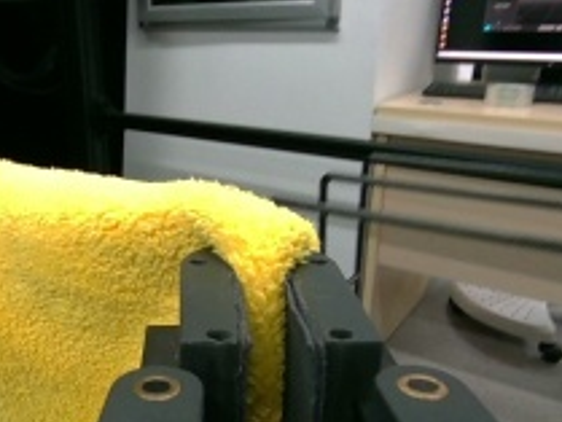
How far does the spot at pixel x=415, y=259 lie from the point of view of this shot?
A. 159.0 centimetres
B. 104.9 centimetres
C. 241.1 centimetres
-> A.
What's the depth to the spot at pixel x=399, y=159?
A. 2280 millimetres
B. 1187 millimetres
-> B.
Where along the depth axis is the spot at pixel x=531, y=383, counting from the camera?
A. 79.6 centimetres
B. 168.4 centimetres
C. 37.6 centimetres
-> B.
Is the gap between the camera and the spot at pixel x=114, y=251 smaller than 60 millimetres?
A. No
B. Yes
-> A.
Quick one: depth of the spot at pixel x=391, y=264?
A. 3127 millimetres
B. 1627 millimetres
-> B.
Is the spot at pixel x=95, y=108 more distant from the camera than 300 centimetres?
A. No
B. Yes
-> A.
